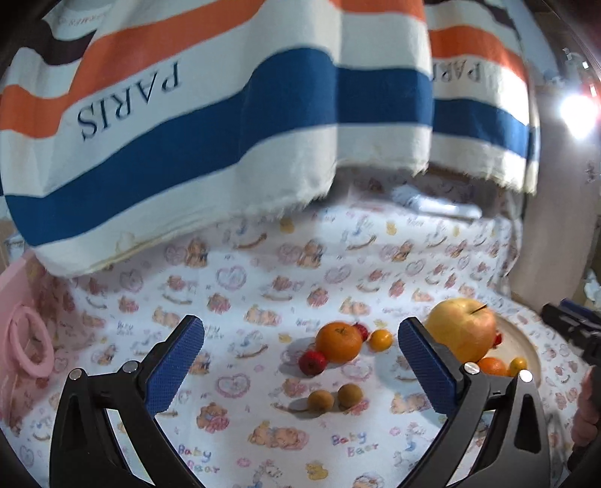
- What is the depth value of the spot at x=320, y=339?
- 9.1 inches
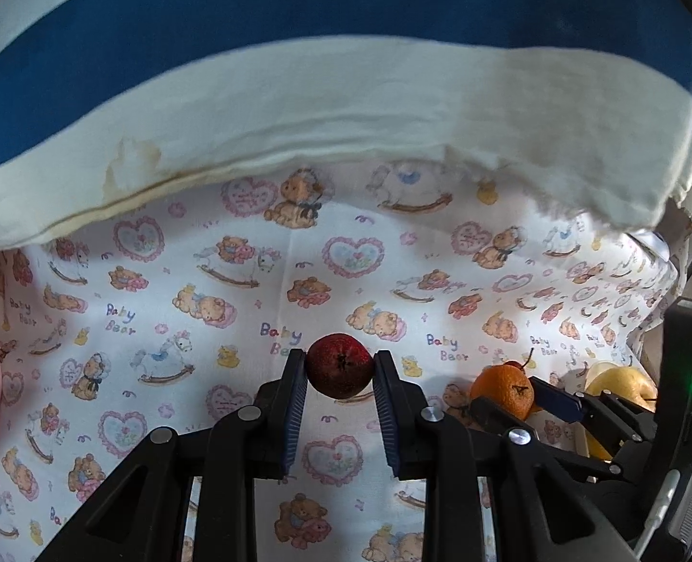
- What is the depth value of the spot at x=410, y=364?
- 8.4 inches
